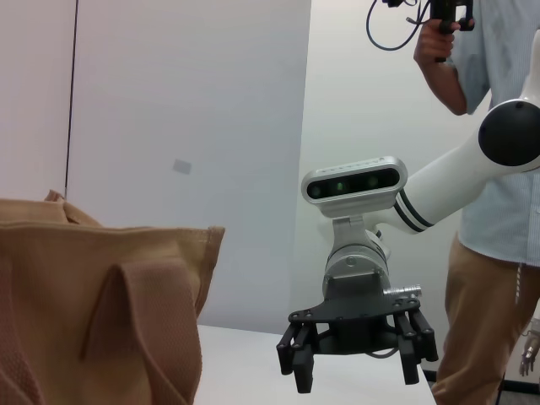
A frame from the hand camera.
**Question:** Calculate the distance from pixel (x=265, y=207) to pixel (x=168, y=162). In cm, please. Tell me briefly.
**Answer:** Straight line: 19.5 centimeters.

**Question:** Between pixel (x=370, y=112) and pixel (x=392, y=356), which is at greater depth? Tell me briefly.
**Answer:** Pixel (x=370, y=112) is more distant.

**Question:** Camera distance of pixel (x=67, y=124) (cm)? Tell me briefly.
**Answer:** Close to 94.2 centimeters.

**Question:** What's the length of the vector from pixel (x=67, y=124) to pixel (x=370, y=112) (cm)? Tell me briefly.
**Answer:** Roughly 132.6 centimeters.

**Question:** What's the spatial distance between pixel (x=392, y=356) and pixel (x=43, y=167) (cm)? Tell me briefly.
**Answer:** That's roughly 65.1 centimeters.

